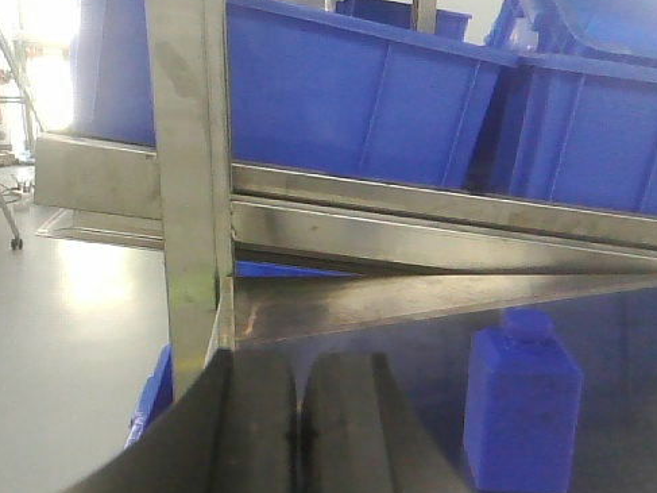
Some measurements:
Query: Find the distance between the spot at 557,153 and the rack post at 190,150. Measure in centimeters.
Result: ~37.7 centimeters
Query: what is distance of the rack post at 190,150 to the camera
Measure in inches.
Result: ~23.0 inches
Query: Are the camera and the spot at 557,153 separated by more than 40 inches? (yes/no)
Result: no
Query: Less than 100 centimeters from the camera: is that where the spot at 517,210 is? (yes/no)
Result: yes
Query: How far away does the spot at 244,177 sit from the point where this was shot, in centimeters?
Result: ~64.5 centimeters
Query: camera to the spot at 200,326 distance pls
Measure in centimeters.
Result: ~63.2 centimeters
